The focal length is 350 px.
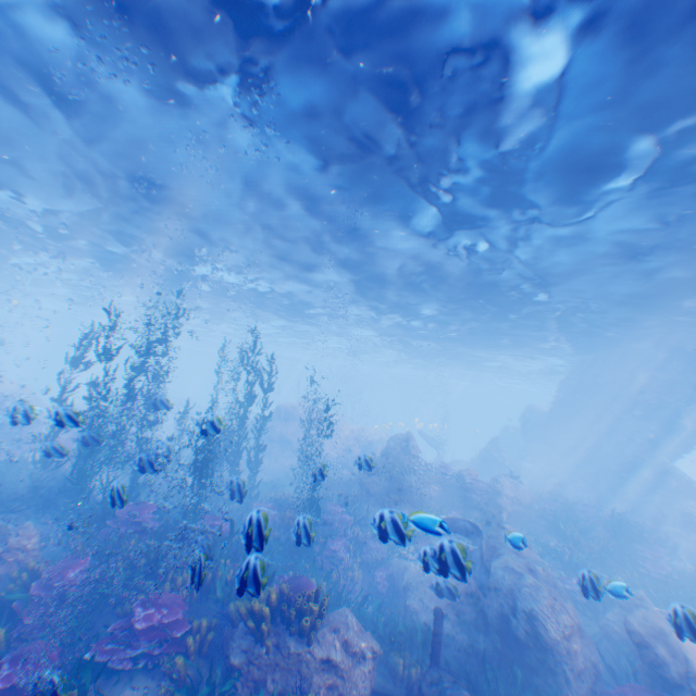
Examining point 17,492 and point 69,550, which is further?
point 17,492

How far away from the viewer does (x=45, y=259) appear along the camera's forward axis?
24.2 meters

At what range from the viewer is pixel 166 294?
2900 cm

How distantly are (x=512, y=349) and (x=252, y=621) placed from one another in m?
29.6

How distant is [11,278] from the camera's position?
31734 mm

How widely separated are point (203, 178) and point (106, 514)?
11.4 metres

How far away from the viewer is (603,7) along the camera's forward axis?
18.8ft

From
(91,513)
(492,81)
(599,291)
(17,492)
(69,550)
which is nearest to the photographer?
(492,81)

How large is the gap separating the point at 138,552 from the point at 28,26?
1230cm

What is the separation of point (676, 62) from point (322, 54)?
6.66m

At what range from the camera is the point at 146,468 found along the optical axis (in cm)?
764

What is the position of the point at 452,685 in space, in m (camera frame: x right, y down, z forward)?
(1.90, 6.11, 6.30)

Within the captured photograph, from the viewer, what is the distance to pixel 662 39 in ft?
19.9

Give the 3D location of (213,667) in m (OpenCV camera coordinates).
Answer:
(-2.62, 6.23, 6.79)

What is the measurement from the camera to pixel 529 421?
109 ft

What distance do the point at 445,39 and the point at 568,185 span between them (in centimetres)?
565

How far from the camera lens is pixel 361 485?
19.2 m

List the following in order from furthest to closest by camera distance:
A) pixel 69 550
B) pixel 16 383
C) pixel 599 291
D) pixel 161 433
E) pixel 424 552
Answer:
1. pixel 161 433
2. pixel 16 383
3. pixel 599 291
4. pixel 69 550
5. pixel 424 552

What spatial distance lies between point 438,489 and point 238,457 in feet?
35.2

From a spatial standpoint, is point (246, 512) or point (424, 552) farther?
point (246, 512)

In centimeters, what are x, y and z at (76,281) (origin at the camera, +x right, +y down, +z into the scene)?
(-2264, -558, 2903)

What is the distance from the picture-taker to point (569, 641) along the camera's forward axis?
8.31 meters

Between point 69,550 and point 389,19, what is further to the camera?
point 69,550
